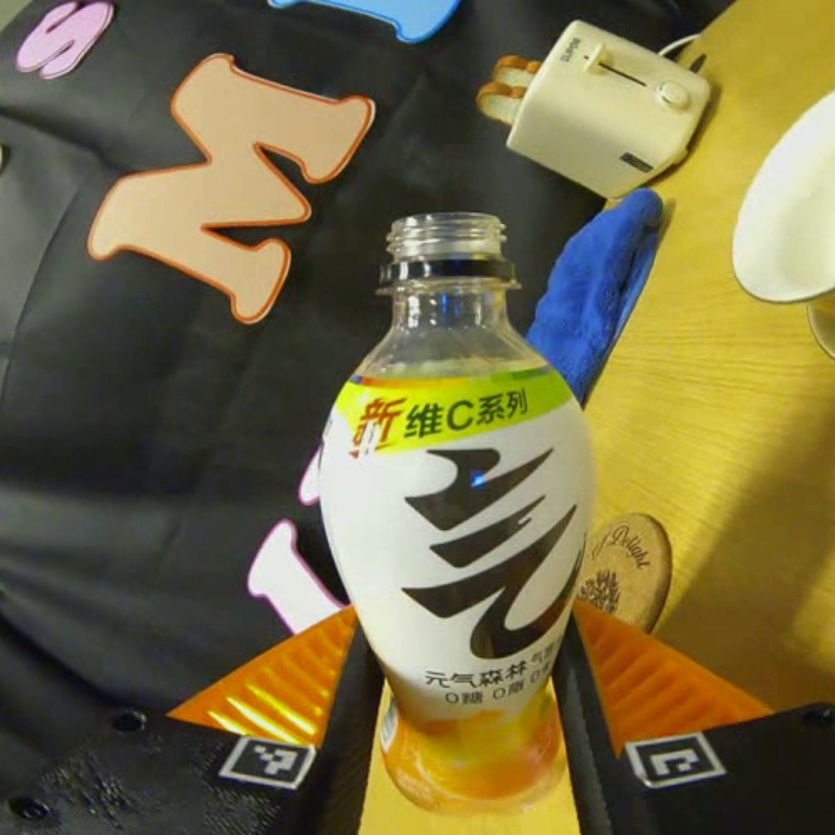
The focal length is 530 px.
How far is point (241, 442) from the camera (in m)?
0.732
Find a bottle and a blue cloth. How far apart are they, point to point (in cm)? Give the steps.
Bottle: at (459, 482), depth: about 8.9 cm
Blue cloth: at (599, 273), depth: about 40.1 cm
Difference across the image: about 15.3 cm
Depth difference = 40.1 - 8.9 = 31.2 cm
Straight-line distance = sqrt(difference across the image^2 + depth difference^2) = sqrt(15.3^2 + 31.2^2) = 34.7 cm
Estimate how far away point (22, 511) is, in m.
0.649
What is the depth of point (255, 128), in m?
0.652
